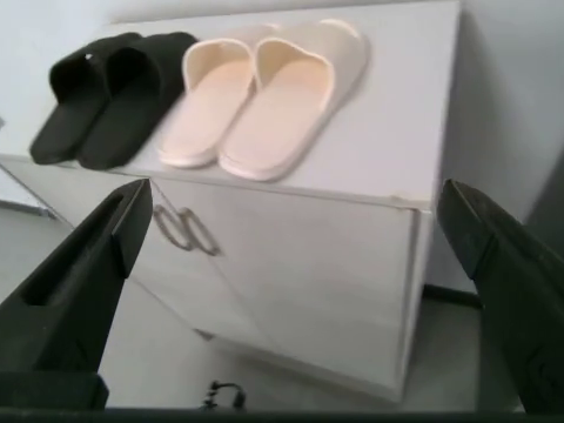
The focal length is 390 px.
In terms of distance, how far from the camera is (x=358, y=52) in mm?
390

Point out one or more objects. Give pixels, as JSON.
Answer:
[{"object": "door handles", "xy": [181, 232]}]

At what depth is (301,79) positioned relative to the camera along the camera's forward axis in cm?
38.2

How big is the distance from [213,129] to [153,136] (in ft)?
0.263

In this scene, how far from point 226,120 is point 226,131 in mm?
12

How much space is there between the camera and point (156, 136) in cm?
41.3

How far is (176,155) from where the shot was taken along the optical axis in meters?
0.372

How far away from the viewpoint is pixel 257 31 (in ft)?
1.415

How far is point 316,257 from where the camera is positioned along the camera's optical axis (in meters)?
0.423

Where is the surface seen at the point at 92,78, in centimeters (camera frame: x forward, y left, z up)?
(47.3, 23.8, 16.7)

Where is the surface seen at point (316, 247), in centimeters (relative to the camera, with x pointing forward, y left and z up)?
(40.4, -3.6, -3.7)

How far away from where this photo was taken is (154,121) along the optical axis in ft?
1.360

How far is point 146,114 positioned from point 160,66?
6.0cm

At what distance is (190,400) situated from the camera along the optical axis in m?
0.854
